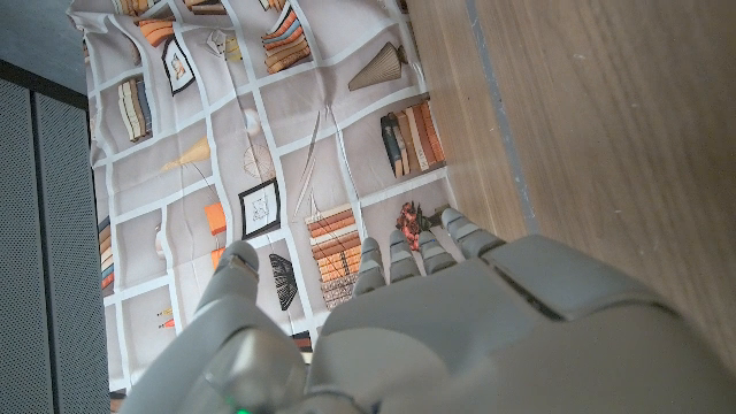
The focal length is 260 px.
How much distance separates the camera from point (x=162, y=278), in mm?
591 millimetres
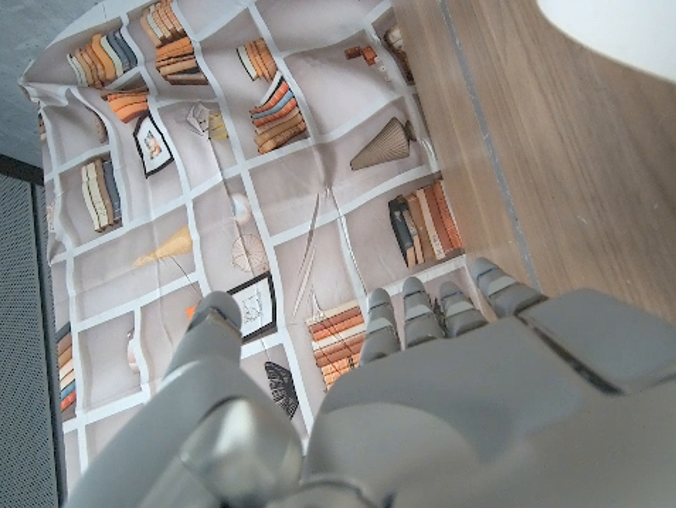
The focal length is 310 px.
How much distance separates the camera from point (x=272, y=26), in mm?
726 millimetres
